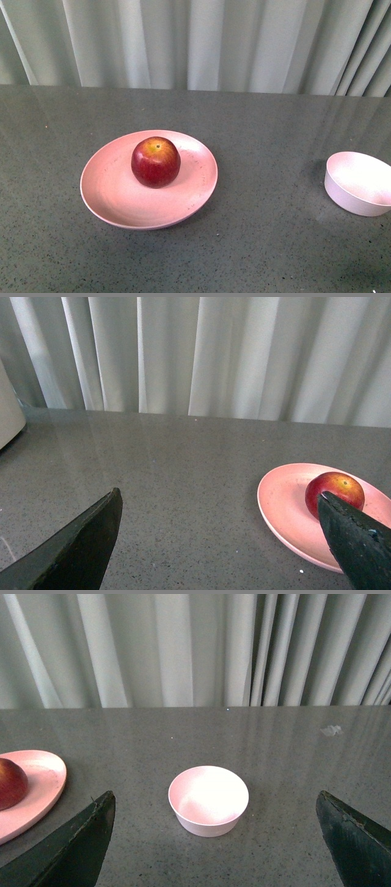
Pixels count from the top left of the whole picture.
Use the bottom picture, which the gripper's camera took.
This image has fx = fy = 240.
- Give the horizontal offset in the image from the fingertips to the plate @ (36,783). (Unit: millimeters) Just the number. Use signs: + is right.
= -294
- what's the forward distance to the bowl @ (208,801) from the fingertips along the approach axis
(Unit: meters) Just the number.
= 0.227
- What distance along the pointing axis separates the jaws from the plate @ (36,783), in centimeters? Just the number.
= 26.1
